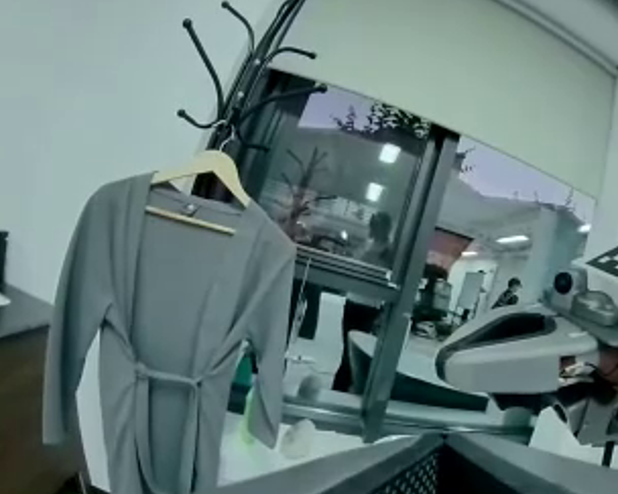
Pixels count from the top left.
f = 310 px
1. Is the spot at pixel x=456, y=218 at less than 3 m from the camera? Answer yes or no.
yes
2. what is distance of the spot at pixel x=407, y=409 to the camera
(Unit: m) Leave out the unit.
1.3
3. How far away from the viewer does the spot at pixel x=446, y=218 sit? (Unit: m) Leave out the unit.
1.2
